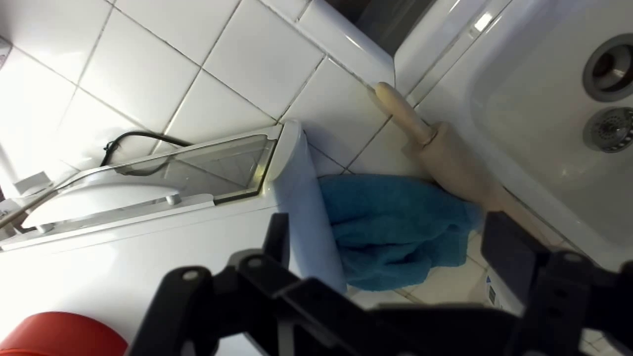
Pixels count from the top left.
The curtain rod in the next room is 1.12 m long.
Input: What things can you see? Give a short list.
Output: Rolling pin, blue cloth, sink, white appliance, black cord, red object
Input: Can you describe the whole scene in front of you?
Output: I'm looking down at a white tiled counter beside a white sink with a drain. A wooden rolling pin and a crumpled blue cloth lie on the tiles, next to a white appliance with a clear window and a handle. Part of a red, rounded object shows in the bottom left corner, and my black gripper is along the bottom edge.
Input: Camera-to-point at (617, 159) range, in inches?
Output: 19.4 inches
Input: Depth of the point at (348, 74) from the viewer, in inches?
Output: 17.4 inches
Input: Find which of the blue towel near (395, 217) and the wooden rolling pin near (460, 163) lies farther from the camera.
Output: the blue towel
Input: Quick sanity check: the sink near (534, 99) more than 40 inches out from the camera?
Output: no
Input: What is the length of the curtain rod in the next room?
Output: The curtain rod in the next room is 1.12 m long.
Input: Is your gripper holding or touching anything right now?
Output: My gripper is open and doesn't appear to be holding anything.
